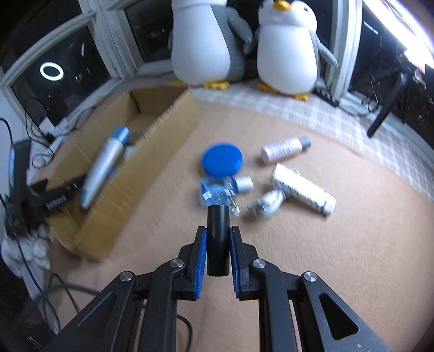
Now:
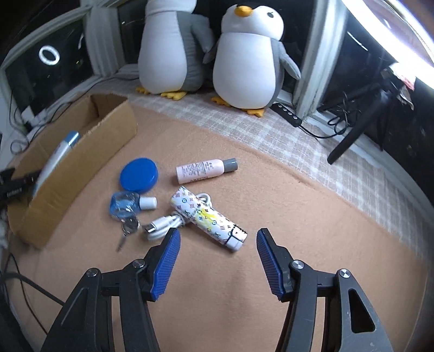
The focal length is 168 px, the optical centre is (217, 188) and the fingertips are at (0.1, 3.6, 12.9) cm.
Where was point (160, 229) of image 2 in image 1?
[271, 205]
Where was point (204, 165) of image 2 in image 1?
[287, 144]
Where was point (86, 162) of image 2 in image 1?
[156, 154]
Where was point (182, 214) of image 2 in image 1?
[285, 189]
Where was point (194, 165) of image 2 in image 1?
[279, 145]
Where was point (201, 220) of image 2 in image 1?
[302, 192]
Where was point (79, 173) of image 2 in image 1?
[149, 167]
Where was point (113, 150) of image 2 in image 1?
[180, 140]
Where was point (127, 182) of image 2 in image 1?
[212, 168]
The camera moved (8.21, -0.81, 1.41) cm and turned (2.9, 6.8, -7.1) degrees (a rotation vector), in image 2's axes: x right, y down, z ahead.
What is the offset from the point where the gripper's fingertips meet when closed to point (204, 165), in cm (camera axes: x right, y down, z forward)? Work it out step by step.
Match in image 1: (287, 144)
Lens distortion: too large to triangulate
Depth ~ 18.6 cm
Right of the camera = (x - centre x) * depth / focal length = (204 - 217) * 18.6 / 168 = -1.4 cm
Down from the camera = (y - centre y) * depth / focal length = (165 - 188) * 18.6 / 168 = -2.5 cm
Offset = (right, down, depth) - fingertips = (-1.4, -2.5, 18.6) - (0.1, 3.6, 12.9) = (-1.5, -6.1, 5.7) cm
Between the fingers? no
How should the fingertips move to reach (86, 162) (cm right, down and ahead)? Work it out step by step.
Match in image 1: (156, 154)
Lens distortion: too large to triangulate
Depth ~ 16.8 cm
Right of the camera ~ -17.2 cm
Down from the camera ~ -3.4 cm
Offset = (right, down, depth) - fingertips = (-17.2, -3.4, 16.8) - (0.1, 3.6, 12.9) = (-17.3, -7.0, 3.9) cm
Between the fingers? no
